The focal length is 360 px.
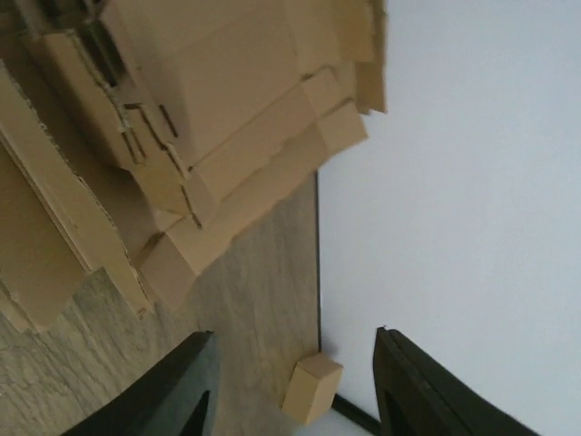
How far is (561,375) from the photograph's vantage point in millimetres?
489

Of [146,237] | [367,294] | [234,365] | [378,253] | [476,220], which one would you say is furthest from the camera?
[367,294]

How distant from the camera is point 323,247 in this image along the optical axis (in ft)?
2.174

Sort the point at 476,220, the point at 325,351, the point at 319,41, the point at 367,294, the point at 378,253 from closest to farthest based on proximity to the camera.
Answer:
the point at 319,41, the point at 476,220, the point at 378,253, the point at 367,294, the point at 325,351

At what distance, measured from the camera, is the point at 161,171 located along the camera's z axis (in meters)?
0.244

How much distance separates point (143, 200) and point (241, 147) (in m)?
0.107

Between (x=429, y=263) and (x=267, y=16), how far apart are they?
39.9 centimetres

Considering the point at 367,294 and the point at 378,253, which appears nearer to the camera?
the point at 378,253

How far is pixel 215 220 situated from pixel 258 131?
103 mm

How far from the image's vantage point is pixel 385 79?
0.441m

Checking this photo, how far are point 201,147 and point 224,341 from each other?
11.30 inches

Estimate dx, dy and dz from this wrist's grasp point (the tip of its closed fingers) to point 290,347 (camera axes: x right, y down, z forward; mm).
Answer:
(-7, 203, 573)

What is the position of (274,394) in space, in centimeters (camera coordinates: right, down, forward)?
(-3.7, 33.1, 67.5)

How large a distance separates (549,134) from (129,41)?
0.399m

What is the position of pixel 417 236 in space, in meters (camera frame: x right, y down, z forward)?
(0.182, 0.023, 0.526)

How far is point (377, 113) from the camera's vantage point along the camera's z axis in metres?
0.473

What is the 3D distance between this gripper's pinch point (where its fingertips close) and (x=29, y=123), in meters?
0.179

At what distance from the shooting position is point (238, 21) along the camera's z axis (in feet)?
1.050

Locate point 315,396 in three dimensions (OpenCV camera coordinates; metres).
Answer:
(0.041, 0.340, 0.686)

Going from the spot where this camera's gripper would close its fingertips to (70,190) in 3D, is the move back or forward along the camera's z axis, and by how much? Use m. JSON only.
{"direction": "forward", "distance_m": 0.112}

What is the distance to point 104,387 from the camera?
0.349 m

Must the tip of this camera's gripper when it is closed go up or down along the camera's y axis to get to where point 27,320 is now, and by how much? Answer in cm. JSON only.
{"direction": "down", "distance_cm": 3.1}

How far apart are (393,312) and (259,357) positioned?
0.816 ft

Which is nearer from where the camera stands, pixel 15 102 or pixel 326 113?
pixel 15 102

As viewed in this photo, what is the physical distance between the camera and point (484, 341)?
54.2 centimetres

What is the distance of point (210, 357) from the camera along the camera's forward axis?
3.30 inches

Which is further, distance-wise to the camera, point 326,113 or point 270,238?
point 270,238
